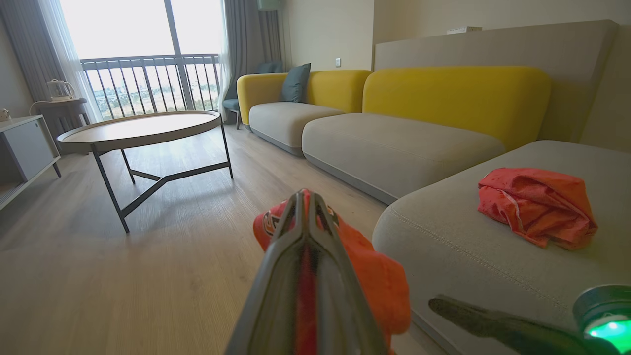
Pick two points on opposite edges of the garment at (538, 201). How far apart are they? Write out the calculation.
Physical size: about 14.2 cm
Opposite edges: (534, 243), (541, 170)
Apparent size = sqrt((541 - 534)^2 + (243 - 170)^2) = 73 px
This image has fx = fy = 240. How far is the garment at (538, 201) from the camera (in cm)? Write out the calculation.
Distance = focal length * physical size / apparent size = 240 * 14.2 / 73 = 46.7 cm
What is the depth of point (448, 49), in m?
1.446
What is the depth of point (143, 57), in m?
2.761
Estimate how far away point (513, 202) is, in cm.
45.8
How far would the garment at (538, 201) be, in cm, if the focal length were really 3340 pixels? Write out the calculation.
Distance = focal length * physical size / apparent size = 3340 * 14.2 / 73 = 649.7 cm
